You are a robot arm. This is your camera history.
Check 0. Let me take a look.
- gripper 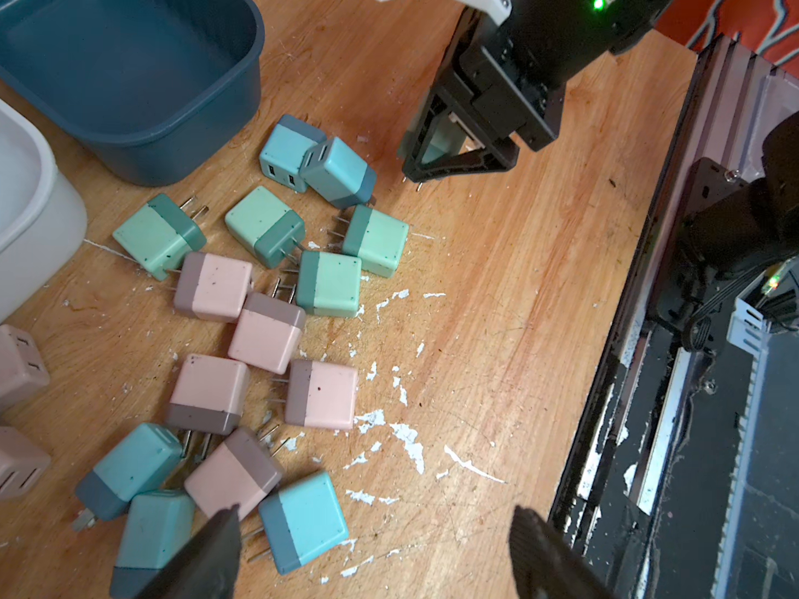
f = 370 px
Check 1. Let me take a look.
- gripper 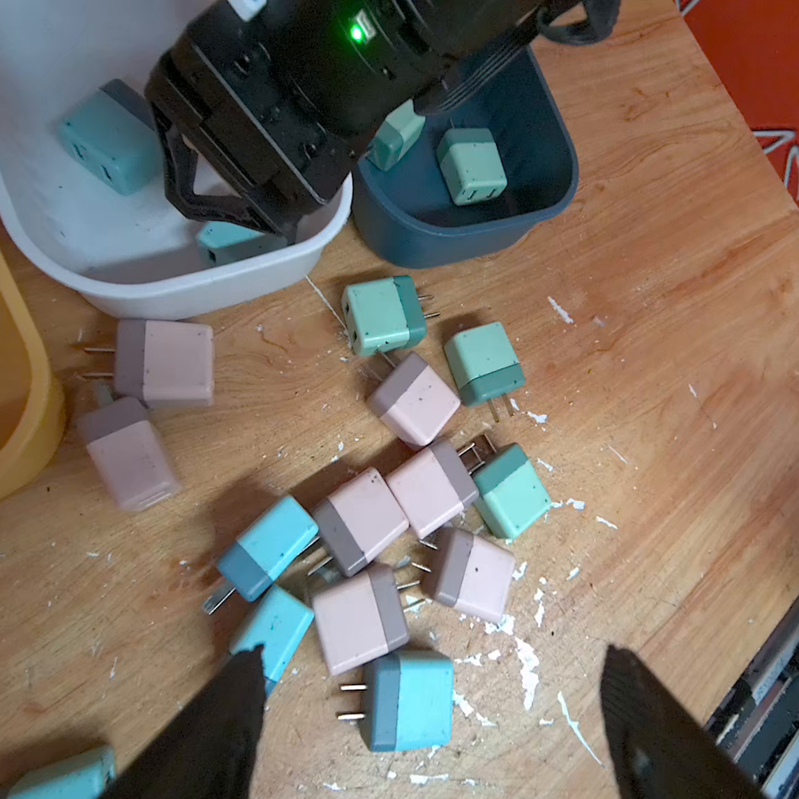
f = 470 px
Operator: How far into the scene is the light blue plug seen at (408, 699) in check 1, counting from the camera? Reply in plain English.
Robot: Depth: 24.5 centimeters.
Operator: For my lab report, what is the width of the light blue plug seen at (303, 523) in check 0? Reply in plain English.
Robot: 4.5 centimeters or so.
